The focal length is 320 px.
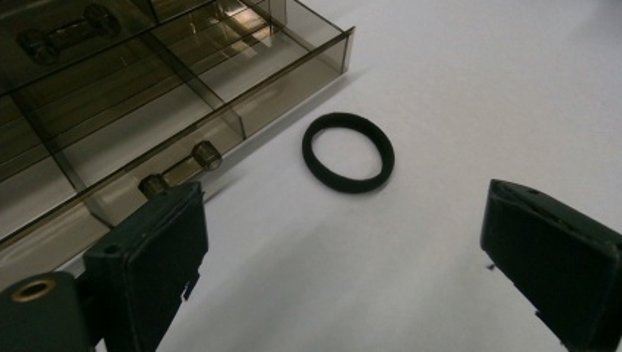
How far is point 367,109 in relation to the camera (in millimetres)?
184

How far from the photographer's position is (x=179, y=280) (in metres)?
0.077

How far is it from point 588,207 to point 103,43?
240 millimetres

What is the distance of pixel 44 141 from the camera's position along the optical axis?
0.156m

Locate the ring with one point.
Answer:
(348, 151)

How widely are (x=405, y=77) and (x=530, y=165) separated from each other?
0.086 metres

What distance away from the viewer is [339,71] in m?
0.188

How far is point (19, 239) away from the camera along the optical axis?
10.4cm

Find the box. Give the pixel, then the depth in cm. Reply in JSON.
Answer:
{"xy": [145, 110], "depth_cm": 17.4}

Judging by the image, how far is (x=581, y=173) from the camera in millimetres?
168

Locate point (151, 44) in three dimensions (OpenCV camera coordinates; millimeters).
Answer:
(-85, -70, 168)

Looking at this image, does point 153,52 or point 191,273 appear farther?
point 153,52

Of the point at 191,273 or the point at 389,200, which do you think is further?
the point at 389,200

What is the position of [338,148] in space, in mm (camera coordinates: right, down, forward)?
(14, -15, 169)

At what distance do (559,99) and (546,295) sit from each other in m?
0.181

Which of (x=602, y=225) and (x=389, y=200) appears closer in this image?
(x=602, y=225)

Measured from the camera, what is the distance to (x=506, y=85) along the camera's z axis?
0.655 feet

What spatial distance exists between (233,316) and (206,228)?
2.09 inches

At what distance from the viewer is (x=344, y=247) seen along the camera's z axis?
5.60 inches
